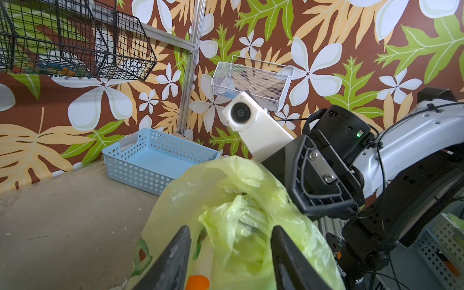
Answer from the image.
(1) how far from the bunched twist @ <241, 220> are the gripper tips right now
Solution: 1.2 centimetres, roughly.
